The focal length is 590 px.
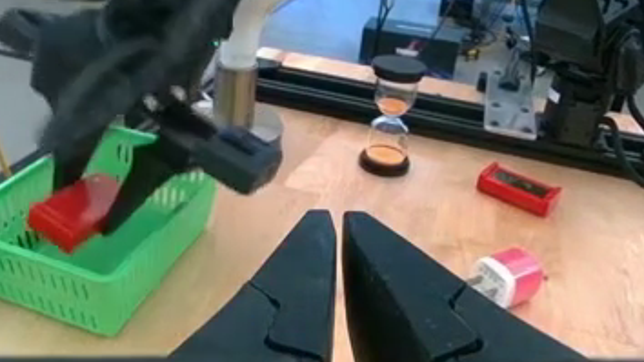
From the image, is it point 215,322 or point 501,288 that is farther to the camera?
point 501,288

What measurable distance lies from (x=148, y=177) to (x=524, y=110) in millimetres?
446

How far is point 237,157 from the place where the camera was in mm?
305

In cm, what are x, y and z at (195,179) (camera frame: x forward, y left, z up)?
(41.3, 9.0, 0.2)

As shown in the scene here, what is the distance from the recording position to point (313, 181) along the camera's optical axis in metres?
0.509

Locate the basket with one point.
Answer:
(88, 271)

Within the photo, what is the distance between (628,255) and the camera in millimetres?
464

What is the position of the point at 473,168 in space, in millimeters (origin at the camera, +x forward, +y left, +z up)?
(556, -139, 13)

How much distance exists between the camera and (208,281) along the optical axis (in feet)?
1.262

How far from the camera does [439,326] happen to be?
0.067m

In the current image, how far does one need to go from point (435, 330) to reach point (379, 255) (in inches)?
0.84

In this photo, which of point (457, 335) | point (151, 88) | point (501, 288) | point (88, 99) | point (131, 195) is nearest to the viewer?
point (457, 335)

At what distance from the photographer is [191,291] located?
37.4cm

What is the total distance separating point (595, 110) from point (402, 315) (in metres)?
0.565

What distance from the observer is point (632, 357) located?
373 mm

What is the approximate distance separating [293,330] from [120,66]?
23.4 centimetres

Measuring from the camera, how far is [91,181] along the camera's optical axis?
362mm

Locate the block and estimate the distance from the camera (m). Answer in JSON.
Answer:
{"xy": [68, 219], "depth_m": 0.328}

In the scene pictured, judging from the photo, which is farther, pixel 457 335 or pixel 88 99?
pixel 88 99
